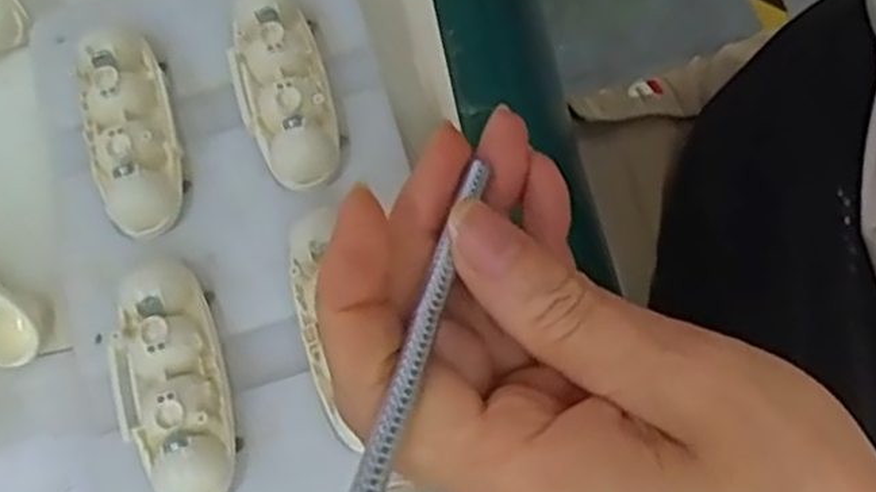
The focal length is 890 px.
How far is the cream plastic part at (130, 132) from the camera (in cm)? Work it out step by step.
Edge pixels: (105, 28), (153, 236)
Real size ≈ 6.1 cm
Apparent size = √((153 − 105)² + (236 − 28)²) = 213 px
Distance = focal length × real size ÷ apparent size = 890 × 6.1 ÷ 213 = 25.5 cm
